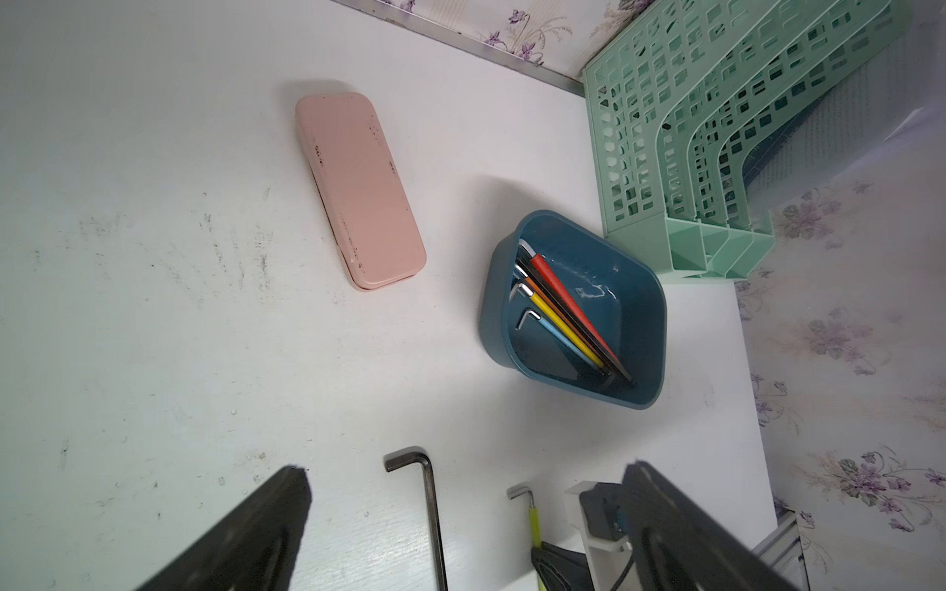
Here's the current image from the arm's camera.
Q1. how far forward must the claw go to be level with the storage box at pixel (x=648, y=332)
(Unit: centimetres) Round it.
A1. The storage box at pixel (x=648, y=332) lies ahead of the gripper tips, along the gripper axis, by 30 centimetres.

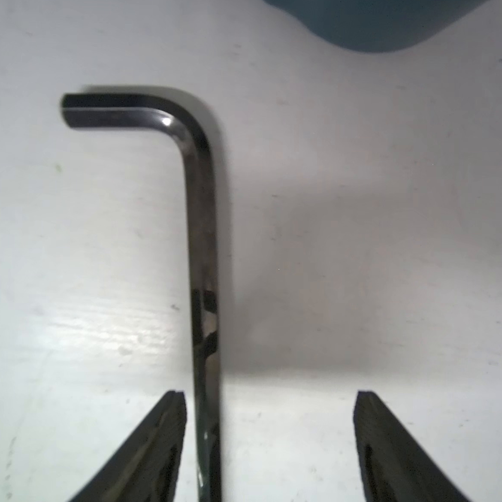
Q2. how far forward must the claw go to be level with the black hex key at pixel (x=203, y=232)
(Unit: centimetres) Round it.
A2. The black hex key at pixel (x=203, y=232) lies ahead of the gripper tips, along the gripper axis, by 3 centimetres.

